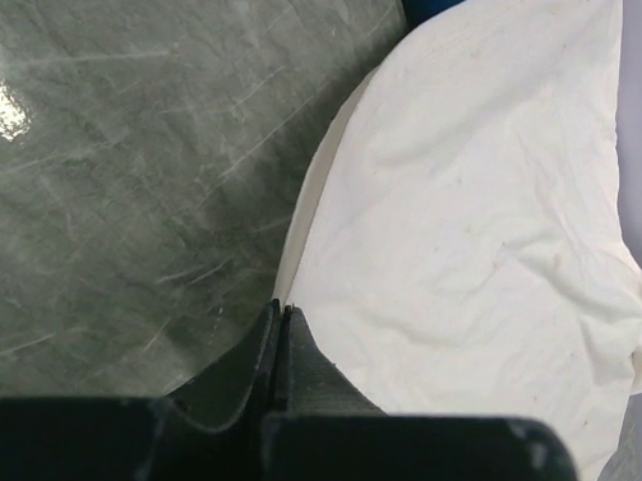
- Please determine whether the spot at pixel x=401, y=125 is closer to the camera than the spot at pixel x=581, y=234.
- yes
- what is distance between the spot at pixel x=268, y=286 and the spot at pixel x=594, y=310
In cm, please.
- 41.4 cm
- Work out how far the spot at pixel x=597, y=327 is from the camera's viewpoint. In cm, please.
- 54.6 cm
- Which of the spot at pixel x=594, y=310 or the spot at pixel x=221, y=186 is the shorter distance from the camera?
- the spot at pixel x=221, y=186
- Report the point-to-point distance between the spot at pixel x=221, y=186 and the spot at pixel x=59, y=243. In cm, please.
- 7.8 cm
- What depth would a depth sensor at the camera report for the spot at pixel x=268, y=286, in cm?
- 27.2 cm
- What is the distance between the camera and the spot at pixel x=59, y=243, in cm?
- 20.0 cm
- Now find how far the spot at pixel x=597, y=327 is from the spot at pixel x=581, y=234. In cm, please.
- 12.6 cm
